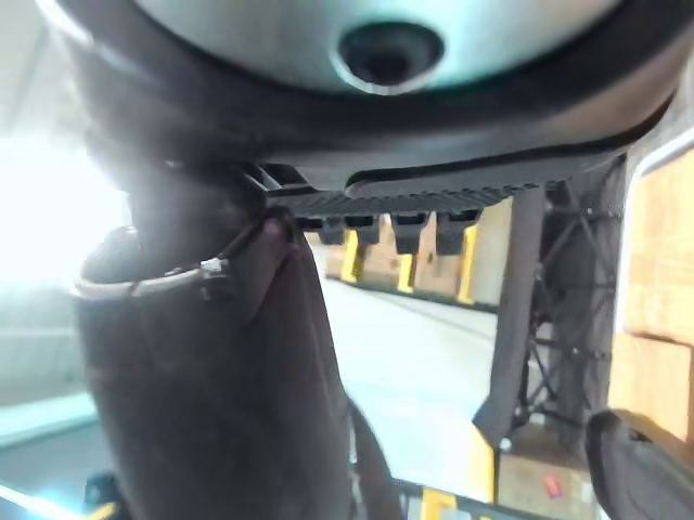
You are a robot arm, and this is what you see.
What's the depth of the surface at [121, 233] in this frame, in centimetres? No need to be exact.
approx. 6 cm
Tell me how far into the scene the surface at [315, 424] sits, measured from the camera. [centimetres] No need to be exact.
approx. 7 cm
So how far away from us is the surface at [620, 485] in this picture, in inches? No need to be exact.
approx. 14 in
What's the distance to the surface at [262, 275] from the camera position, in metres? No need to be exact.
approx. 0.06 m
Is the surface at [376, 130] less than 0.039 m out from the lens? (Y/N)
N
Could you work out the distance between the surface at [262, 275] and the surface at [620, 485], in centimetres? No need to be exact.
approx. 51 cm
